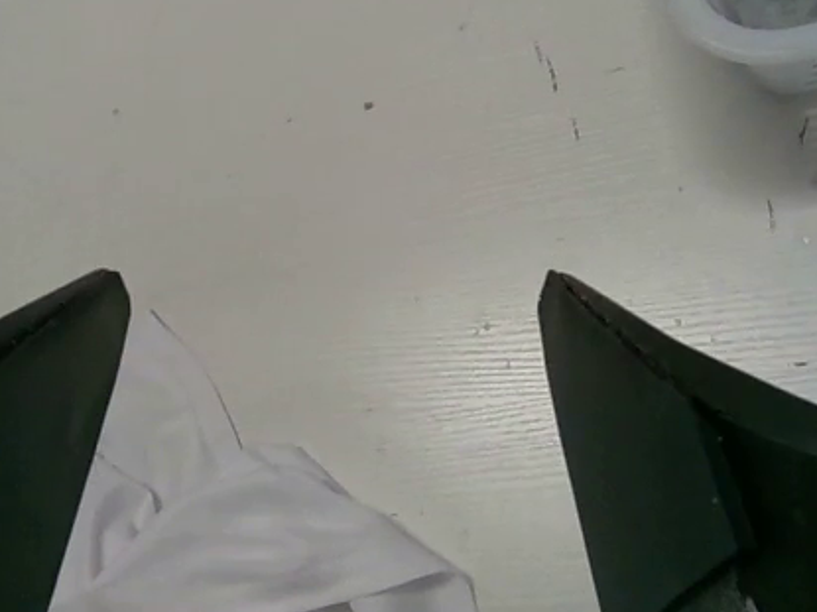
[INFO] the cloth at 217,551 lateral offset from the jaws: Left: 7.0 centimetres.
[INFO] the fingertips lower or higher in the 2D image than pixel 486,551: Higher.
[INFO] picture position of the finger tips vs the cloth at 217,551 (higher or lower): Higher.
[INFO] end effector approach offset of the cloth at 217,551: 2.9 centimetres.
